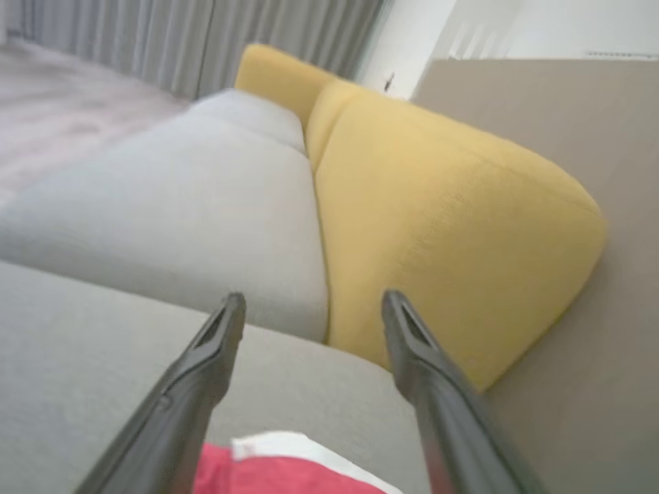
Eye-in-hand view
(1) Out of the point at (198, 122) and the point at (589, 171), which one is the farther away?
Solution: the point at (198, 122)
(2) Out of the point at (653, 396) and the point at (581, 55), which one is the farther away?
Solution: the point at (581, 55)
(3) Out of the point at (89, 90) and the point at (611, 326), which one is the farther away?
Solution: the point at (89, 90)
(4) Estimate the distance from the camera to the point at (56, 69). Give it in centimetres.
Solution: 237.9 cm
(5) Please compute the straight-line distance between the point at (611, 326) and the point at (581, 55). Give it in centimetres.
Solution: 104.2 cm
